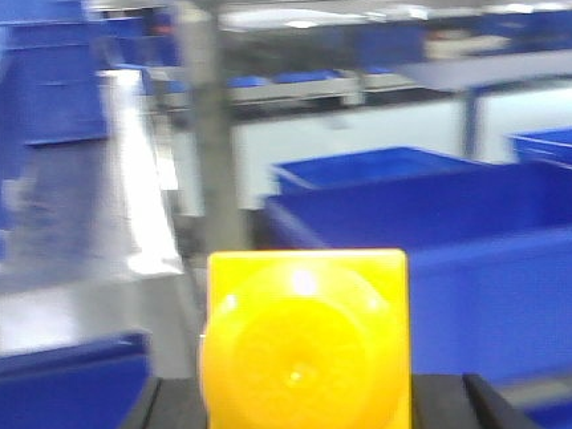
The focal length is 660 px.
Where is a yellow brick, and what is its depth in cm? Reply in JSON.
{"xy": [305, 349], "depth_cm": 8.5}
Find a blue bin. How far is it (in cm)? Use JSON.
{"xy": [485, 284], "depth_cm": 72.3}
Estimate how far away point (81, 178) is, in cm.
85.6
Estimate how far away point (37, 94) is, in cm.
92.2
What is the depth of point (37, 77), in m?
0.91
